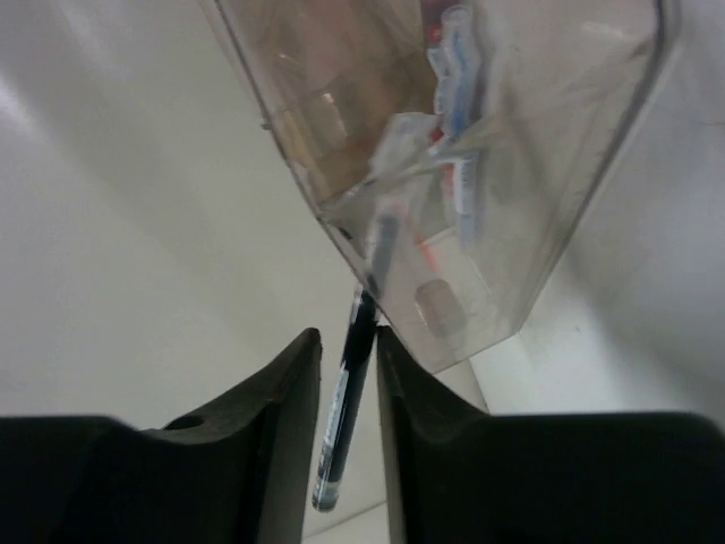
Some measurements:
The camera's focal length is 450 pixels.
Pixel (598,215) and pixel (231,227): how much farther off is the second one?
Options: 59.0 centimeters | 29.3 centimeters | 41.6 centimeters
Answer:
41.6 centimeters
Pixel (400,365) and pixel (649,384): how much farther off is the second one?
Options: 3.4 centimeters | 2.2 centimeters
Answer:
2.2 centimeters
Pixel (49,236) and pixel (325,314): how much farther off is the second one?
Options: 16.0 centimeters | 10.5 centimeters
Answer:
16.0 centimeters
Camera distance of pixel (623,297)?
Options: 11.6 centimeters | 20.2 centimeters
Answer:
11.6 centimeters
